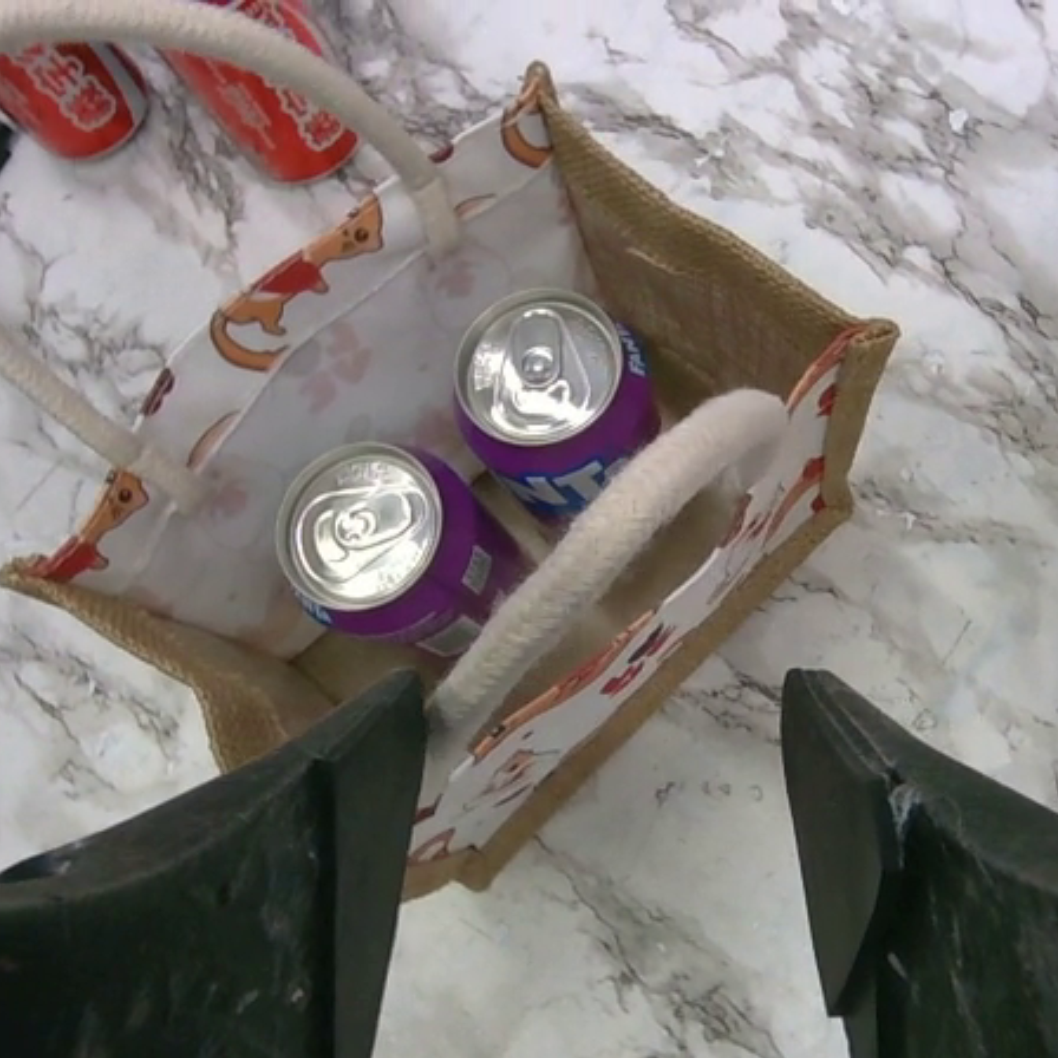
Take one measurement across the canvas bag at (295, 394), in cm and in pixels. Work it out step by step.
Real span ≈ 20.2 cm
Edges: (114, 641), (540, 64)
Span in pixels = √((540 − 114)² + (641 − 64)²) = 717 px
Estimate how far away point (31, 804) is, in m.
0.400
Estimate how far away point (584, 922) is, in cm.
36.1
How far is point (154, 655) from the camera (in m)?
0.245
